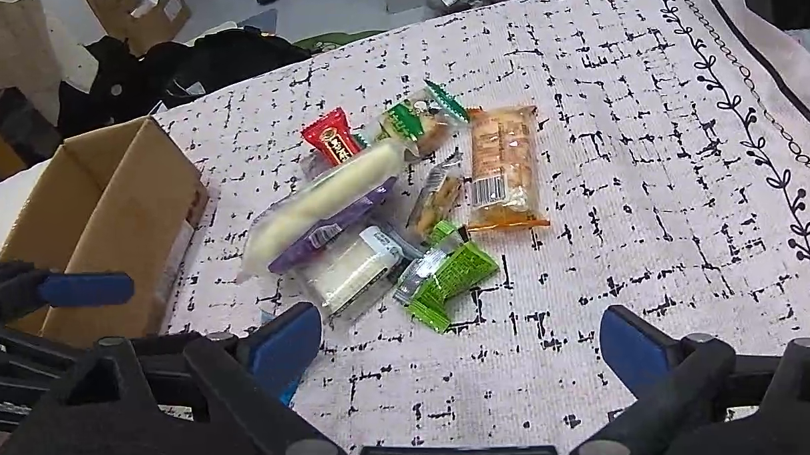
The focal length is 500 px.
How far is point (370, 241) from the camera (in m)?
0.304
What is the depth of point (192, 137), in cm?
47.5
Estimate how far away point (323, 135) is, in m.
0.351
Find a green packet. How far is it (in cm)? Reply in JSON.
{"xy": [454, 263], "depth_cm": 28.2}
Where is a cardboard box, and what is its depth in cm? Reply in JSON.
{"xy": [117, 199], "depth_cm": 30.3}
